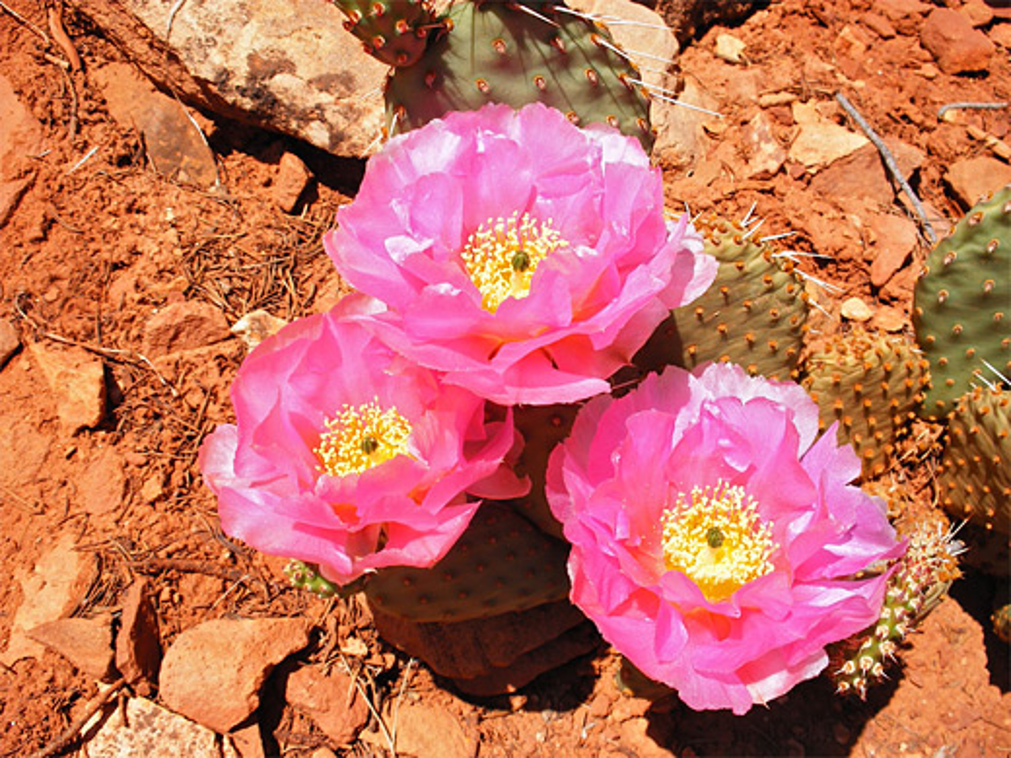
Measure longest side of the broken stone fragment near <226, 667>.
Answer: 33 millimetres.
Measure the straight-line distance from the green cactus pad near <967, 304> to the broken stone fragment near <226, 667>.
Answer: 173 millimetres.
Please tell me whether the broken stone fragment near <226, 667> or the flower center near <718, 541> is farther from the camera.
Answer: The broken stone fragment.
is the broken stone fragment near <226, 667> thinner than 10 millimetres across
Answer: No.
